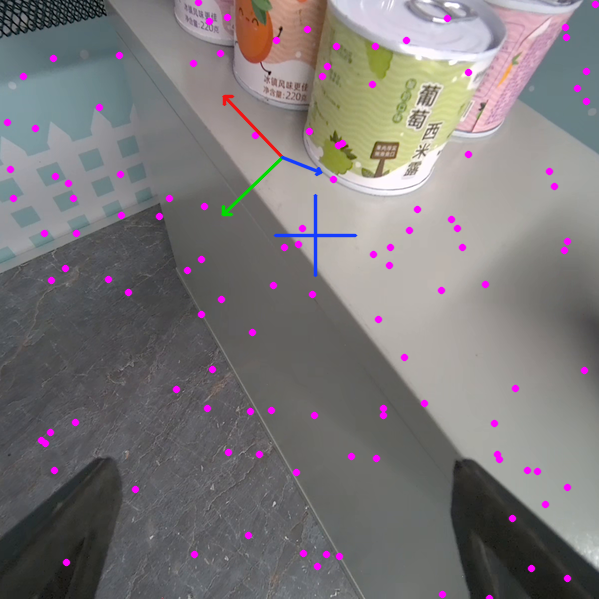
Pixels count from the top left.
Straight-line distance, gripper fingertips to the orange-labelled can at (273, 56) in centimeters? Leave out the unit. 18.7
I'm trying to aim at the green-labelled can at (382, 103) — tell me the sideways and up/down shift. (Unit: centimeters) right: 4.3 and up: 8.9
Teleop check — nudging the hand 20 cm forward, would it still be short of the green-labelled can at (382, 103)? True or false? false
